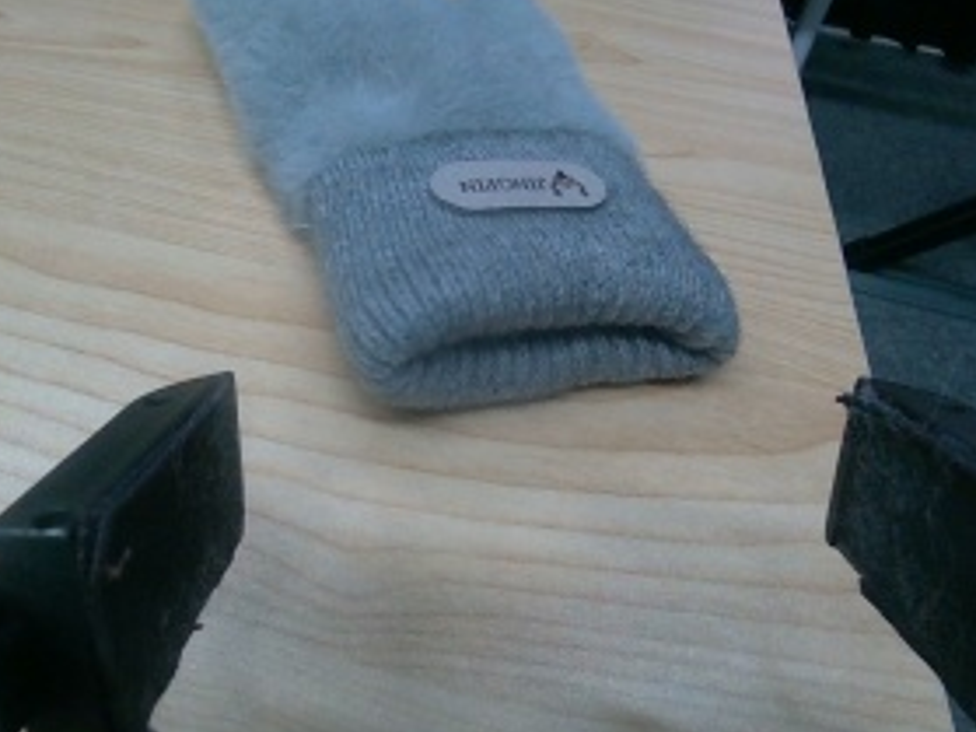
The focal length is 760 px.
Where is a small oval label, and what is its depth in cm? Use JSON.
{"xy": [481, 183], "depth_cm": 15.4}
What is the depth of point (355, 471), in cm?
14.5
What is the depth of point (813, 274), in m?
0.21
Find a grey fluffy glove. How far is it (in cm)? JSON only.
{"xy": [519, 278], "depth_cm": 13.9}
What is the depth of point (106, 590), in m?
0.06
